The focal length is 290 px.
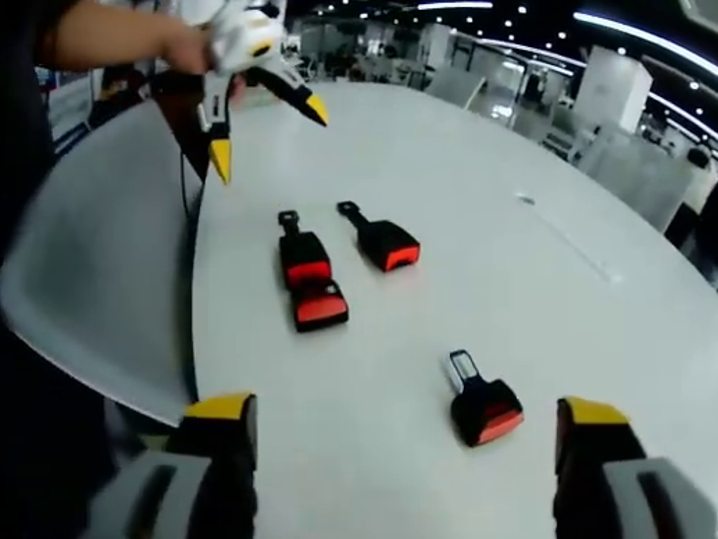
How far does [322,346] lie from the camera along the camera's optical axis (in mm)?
257

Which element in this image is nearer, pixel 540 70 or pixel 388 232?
pixel 388 232

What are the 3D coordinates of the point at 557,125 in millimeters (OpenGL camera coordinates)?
(2015, 1528, -2274)

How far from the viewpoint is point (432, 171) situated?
566 mm

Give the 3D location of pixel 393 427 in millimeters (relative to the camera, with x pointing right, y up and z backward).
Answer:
(24, -123, -206)

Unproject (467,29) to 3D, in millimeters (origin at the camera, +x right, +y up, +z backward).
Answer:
(2028, 4961, -4227)

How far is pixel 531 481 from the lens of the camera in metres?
0.16

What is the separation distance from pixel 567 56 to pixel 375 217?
5951 millimetres

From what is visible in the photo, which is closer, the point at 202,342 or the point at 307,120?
the point at 202,342

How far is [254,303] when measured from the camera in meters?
0.29

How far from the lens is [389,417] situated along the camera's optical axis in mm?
211

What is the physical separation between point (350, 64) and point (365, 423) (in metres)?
5.88

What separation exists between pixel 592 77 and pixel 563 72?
688mm

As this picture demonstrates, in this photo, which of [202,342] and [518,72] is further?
[518,72]

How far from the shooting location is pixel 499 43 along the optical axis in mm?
4059

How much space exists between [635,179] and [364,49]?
5.57m

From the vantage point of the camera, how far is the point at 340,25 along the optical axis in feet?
13.56

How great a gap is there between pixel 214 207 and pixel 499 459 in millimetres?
475

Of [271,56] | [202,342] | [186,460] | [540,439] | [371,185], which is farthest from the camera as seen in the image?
[371,185]

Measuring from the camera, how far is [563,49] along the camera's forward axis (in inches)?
127.12

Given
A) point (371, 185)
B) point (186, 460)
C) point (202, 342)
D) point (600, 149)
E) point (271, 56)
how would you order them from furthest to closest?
point (600, 149) > point (371, 185) > point (271, 56) > point (202, 342) > point (186, 460)

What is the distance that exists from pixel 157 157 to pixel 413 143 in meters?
0.59

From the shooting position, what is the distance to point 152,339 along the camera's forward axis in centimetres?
20.8
